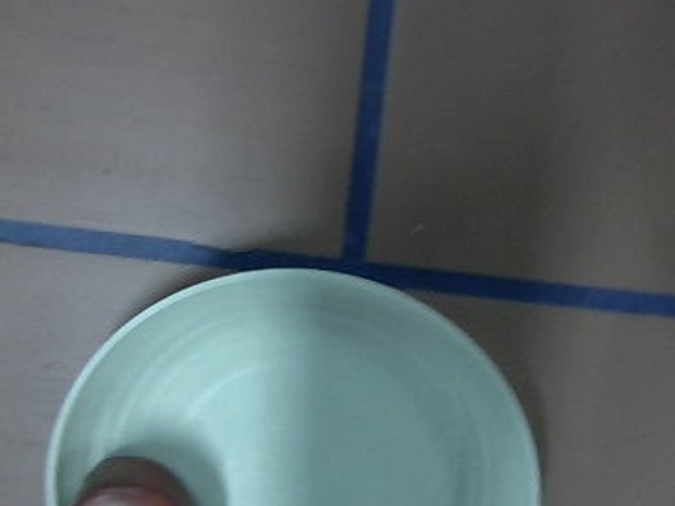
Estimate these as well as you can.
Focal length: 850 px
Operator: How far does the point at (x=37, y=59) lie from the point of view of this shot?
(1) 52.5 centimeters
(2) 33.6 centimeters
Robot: (2)
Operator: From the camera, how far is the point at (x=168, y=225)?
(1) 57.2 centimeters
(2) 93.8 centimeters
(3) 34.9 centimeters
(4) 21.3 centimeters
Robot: (3)
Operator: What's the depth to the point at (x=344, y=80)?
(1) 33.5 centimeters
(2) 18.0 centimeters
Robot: (1)
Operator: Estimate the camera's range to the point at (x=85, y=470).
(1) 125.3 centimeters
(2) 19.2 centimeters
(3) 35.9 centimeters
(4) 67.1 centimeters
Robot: (3)
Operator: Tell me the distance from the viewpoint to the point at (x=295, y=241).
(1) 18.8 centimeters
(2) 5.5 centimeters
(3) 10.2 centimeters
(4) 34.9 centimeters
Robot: (4)
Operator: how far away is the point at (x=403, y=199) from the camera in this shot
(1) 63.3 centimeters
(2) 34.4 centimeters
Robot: (2)
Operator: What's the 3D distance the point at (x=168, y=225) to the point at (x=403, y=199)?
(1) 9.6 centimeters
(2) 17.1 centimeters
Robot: (1)
